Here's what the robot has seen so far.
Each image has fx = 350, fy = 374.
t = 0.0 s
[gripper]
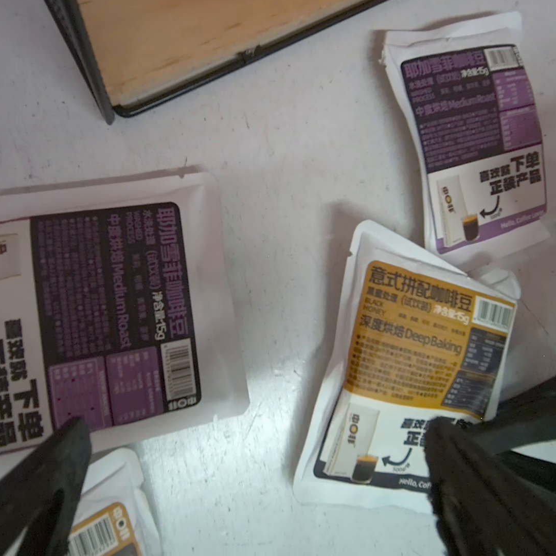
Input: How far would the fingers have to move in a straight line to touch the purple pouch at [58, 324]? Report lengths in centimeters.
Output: 8.6 centimeters
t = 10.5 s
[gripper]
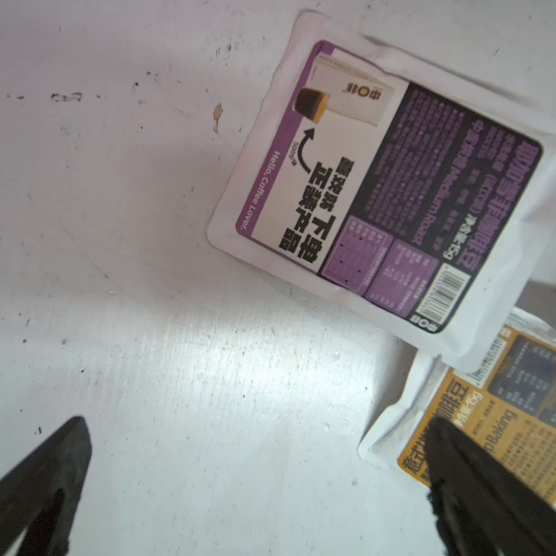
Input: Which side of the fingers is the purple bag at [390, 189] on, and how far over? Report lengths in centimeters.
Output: 5.7 centimeters right
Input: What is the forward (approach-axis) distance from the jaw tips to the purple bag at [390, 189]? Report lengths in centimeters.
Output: 7.7 centimeters
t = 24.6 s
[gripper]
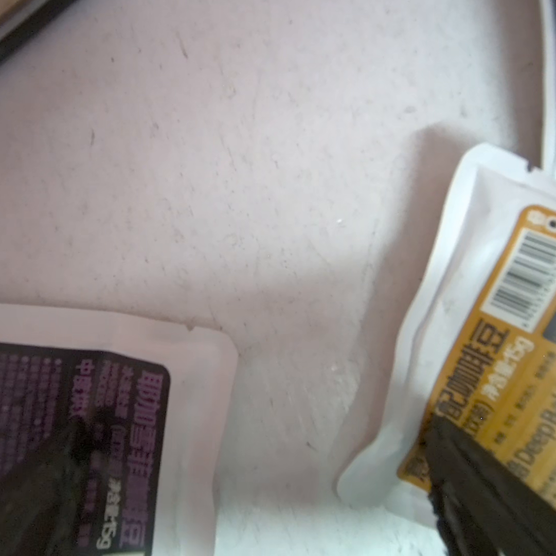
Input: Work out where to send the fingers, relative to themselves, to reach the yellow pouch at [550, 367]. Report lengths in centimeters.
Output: 7.4 centimeters right; 2.3 centimeters up; 0.1 centimeters forward
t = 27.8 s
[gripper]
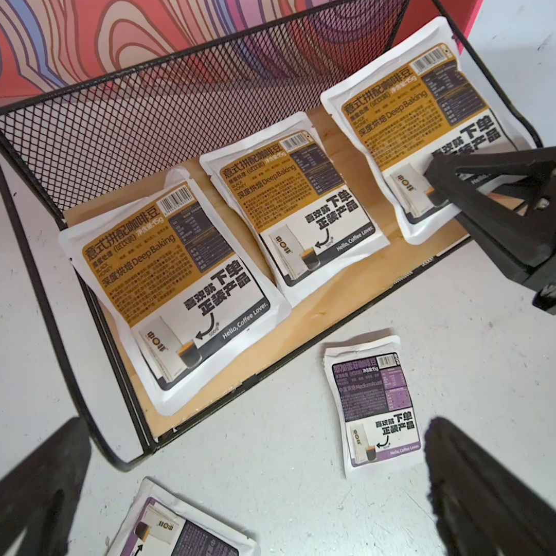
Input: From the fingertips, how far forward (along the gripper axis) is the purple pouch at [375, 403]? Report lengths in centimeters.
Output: 19.5 centimeters
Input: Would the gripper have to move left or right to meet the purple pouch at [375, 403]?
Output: right
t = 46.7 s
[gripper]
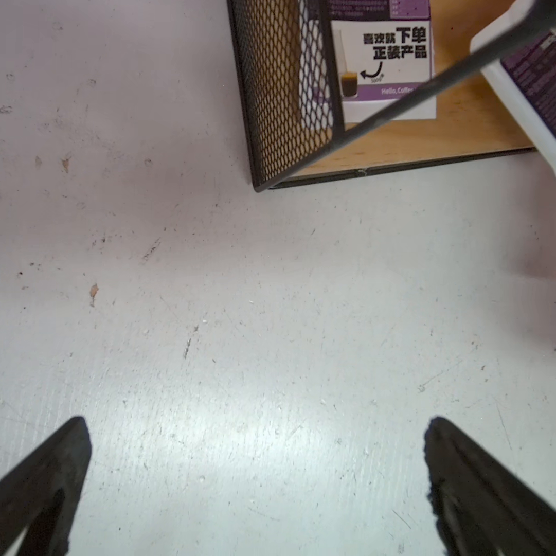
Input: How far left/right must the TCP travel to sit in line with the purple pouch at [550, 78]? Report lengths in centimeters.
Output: 18.1 centimeters right
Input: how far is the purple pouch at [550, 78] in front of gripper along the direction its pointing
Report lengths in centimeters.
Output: 16.7 centimeters
